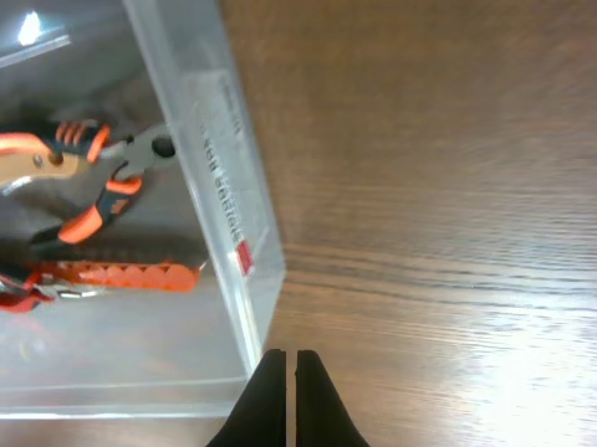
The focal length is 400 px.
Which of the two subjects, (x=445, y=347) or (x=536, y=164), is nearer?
(x=536, y=164)

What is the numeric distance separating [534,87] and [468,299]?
119 millimetres

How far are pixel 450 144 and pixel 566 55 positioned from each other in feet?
0.20

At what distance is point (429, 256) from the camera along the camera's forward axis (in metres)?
0.23

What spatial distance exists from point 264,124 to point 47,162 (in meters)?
0.13

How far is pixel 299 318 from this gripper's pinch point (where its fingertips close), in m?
0.17

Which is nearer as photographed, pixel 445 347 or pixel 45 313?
pixel 445 347

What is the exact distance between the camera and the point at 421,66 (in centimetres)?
19.6

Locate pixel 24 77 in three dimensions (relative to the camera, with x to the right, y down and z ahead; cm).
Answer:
(-16.5, -8.8, 23.6)

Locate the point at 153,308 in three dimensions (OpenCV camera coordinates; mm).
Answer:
(-103, 61, 285)

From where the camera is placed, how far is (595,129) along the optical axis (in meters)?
0.19

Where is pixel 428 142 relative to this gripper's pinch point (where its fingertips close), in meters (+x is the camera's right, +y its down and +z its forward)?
(0.069, -0.076, 0.114)

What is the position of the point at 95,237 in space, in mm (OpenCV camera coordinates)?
(-138, 10, 270)

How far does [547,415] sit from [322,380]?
255 mm

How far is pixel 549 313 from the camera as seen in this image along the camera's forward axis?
231mm

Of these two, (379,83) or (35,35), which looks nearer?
(379,83)

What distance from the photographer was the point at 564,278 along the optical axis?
8.74 inches

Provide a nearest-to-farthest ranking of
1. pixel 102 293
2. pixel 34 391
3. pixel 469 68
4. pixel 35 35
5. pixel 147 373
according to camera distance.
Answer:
1. pixel 469 68
2. pixel 35 35
3. pixel 102 293
4. pixel 147 373
5. pixel 34 391

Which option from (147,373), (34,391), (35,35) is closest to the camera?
(35,35)

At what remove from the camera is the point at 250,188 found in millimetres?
215

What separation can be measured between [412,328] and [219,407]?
15.9cm

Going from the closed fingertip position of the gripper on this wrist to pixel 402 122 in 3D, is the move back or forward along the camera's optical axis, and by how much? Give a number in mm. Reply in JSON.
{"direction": "forward", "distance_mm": 112}

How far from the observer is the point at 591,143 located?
0.20 metres

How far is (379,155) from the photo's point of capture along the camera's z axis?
0.707ft

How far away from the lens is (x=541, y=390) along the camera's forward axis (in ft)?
0.82

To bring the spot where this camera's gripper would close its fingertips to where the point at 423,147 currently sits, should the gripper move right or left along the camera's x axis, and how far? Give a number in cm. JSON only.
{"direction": "right", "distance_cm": 6.7}

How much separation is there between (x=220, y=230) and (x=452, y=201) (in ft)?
0.42
